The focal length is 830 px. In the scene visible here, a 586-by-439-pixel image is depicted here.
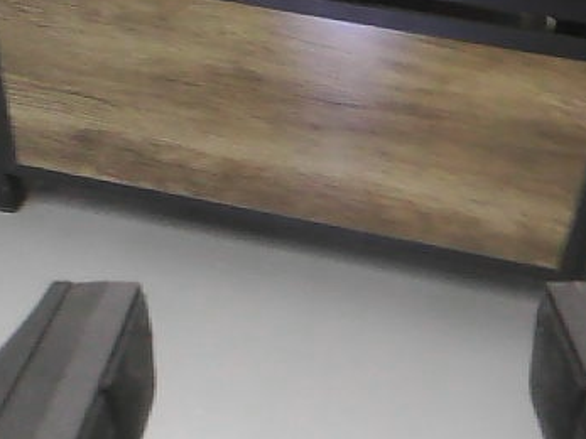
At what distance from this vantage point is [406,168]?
1292mm

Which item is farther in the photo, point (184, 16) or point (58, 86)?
point (58, 86)

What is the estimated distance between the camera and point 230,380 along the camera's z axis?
4.346 ft

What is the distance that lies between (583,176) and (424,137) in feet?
0.797

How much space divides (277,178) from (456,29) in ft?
1.317

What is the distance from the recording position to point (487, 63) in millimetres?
1142

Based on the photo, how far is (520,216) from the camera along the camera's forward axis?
1.302m

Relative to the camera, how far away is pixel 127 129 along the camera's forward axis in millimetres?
1367

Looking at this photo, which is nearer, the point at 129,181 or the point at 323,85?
the point at 323,85

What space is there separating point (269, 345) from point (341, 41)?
0.510m

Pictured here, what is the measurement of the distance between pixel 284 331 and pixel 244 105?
381mm

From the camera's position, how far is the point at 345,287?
1.473m

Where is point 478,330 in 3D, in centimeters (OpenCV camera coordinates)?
(31.2, 18.5, 141.6)

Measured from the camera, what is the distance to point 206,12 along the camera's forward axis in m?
1.190

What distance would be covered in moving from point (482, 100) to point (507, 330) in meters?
0.437

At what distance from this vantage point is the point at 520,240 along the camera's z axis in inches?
52.51

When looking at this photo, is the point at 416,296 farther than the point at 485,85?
Yes

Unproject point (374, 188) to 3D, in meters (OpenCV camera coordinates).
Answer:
(0.130, -0.050, 1.332)

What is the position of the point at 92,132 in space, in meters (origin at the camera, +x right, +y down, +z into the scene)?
(-0.331, -0.145, 1.389)

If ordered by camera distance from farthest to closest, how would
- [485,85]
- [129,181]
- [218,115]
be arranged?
[129,181] > [218,115] > [485,85]

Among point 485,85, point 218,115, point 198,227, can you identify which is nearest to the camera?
point 485,85

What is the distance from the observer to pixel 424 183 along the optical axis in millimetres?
1303

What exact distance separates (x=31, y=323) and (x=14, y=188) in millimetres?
1494
